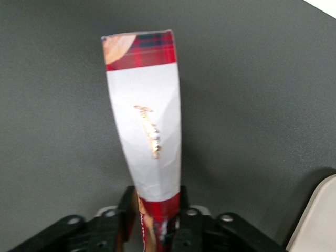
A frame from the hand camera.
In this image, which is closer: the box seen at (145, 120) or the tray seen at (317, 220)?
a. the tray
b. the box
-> b
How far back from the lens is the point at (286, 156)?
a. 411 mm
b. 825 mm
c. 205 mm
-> c
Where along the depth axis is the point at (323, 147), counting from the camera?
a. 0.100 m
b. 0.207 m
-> b
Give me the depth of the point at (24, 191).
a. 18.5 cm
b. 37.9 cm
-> a
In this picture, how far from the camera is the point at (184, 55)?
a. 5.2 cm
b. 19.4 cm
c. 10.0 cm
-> b
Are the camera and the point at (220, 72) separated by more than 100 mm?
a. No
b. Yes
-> b
